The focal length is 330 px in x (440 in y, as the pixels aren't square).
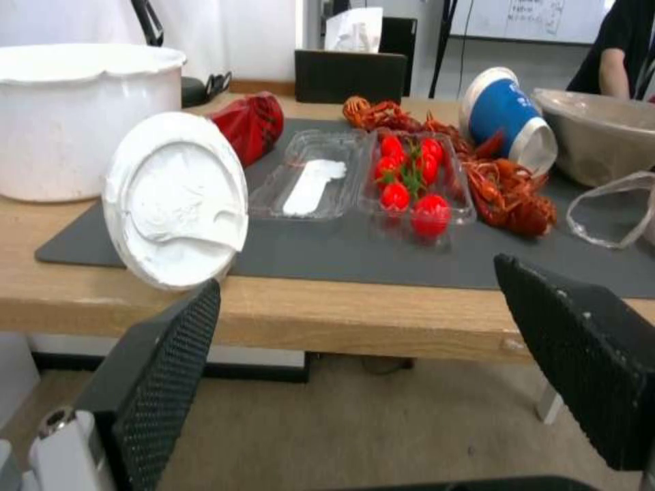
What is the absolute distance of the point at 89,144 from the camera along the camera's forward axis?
309mm

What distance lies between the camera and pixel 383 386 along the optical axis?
117.8cm

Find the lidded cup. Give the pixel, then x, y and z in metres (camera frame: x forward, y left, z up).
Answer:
[177,198], at (0.204, 0.092, 0.023)

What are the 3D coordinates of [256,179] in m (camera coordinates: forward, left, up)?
(0.385, 0.081, 0.060)

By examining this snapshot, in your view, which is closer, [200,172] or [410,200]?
[200,172]

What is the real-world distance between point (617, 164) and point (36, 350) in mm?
1535

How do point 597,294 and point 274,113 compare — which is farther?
point 274,113

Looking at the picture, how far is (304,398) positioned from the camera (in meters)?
1.127

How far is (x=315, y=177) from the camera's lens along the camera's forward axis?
37.9cm

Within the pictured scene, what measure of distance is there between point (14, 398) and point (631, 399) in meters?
1.442

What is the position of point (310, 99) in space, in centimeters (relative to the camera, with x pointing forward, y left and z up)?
(70.3, 3.4, 23.7)

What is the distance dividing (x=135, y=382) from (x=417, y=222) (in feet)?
0.785

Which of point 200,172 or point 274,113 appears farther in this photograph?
point 274,113

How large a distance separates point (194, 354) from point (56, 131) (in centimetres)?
29.3

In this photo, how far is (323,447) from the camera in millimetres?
1006

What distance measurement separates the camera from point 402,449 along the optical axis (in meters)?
1.013

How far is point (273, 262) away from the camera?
261 mm

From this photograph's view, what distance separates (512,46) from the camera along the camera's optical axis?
2.520 metres
